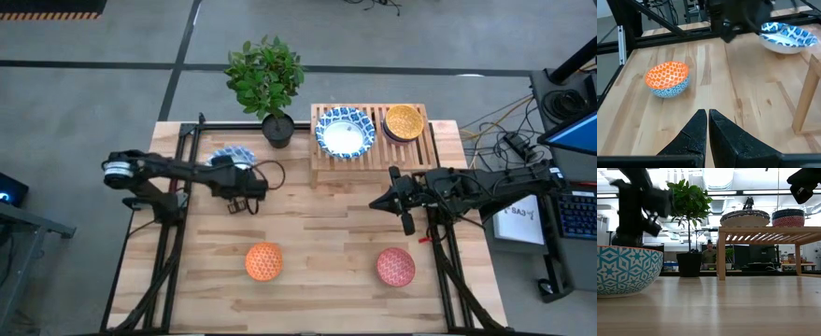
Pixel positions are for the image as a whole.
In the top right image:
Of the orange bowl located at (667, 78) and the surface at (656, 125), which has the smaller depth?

surface at (656, 125)

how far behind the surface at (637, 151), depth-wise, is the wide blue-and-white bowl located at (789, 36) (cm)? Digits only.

22.6

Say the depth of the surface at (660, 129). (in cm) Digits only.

39.6

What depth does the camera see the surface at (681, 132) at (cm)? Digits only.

7.2

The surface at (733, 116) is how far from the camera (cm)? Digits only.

40.3

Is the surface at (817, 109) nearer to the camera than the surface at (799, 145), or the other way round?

surface at (799, 145)

